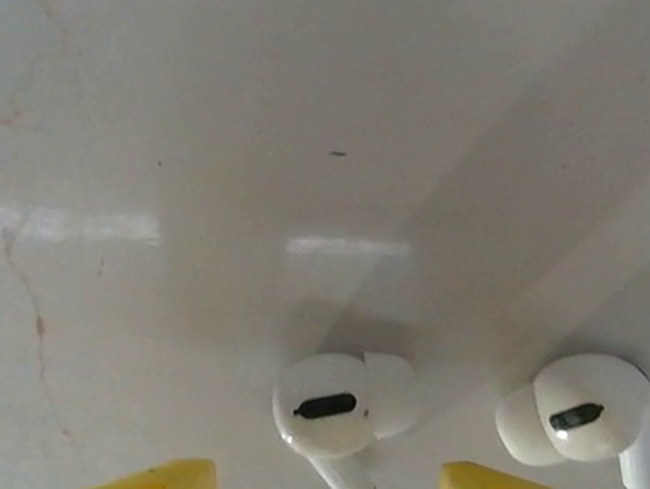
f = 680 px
- more remote of the spot at pixel (x=0, y=457) and the spot at pixel (x=264, y=6): the spot at pixel (x=0, y=457)
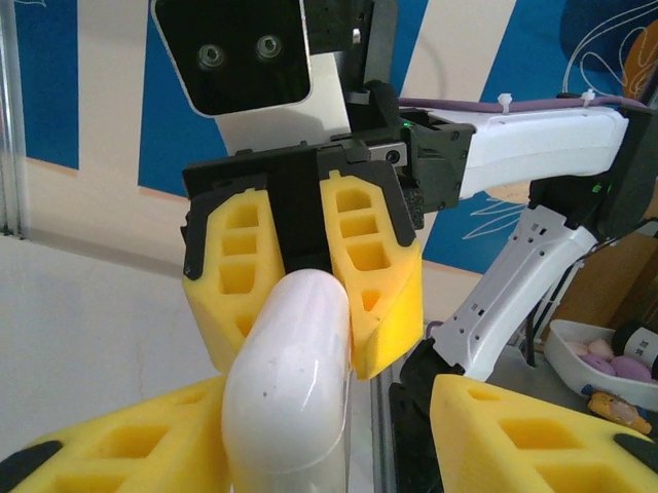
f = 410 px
- more remote of the spot at pixel (x=98, y=406) and the spot at pixel (x=584, y=45): the spot at pixel (x=584, y=45)
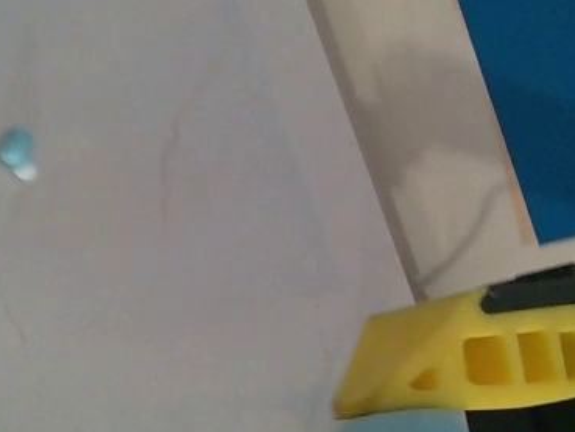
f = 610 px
- more remote of the spot at pixel (x=119, y=309) and the spot at pixel (x=486, y=240): the spot at pixel (x=486, y=240)
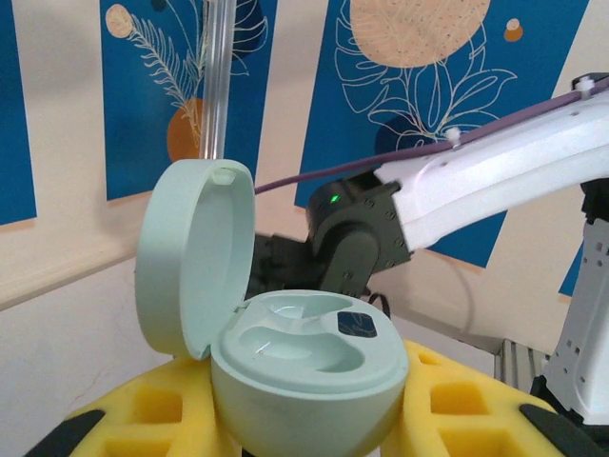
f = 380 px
- more remote of the spot at pixel (x=113, y=415) and the spot at pixel (x=127, y=135): the spot at pixel (x=127, y=135)
